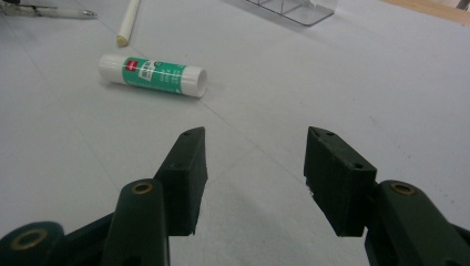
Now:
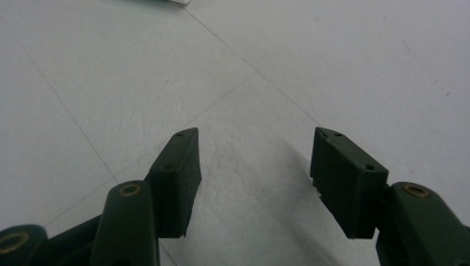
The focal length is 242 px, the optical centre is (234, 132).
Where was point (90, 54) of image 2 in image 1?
[130, 139]
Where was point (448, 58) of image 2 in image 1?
[407, 127]
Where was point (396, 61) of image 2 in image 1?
[365, 132]
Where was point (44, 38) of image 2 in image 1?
[98, 128]
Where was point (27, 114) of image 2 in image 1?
[84, 186]
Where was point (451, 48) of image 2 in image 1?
[408, 119]
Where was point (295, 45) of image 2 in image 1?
[284, 124]
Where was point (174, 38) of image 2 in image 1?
[192, 123]
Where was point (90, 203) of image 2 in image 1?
hidden
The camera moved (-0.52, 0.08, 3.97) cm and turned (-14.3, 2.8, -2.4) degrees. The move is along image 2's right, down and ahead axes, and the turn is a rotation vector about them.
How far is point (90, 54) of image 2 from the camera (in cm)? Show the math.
In image 1: (130, 139)
Lens distortion: small
Without the rotation = (130, 139) rotated by (14.3, -2.8, 2.4) degrees = (114, 72)
Shift in x = 114 - 90 = 24 px
Pixels from centre = 114 - 234 = -120 px
Depth = (focal length × move right - pixels from centre × move ahead) / shift = (242 × (-0.52) - (-120) × 3.97) / 24 = (-125.84 - (-476.4)) / 24 = 350.56 / 24 = 14.6 cm
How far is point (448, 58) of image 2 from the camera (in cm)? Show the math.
In image 1: (407, 127)
Lens distortion: small
Without the rotation = (407, 127) rotated by (14.3, -2.8, 2.4) degrees = (396, 73)
Shift in x = 396 - 448 = -52 px
Pixels from centre = 396 - 234 = 162 px
Depth = (focal length × move right - pixels from centre × move ahead) / shift = (242 × (-0.52) - 162 × 3.97) / (-52) = (-125.84 - 643.14) / (-52) = -768.98 / (-52) = 14.8 cm
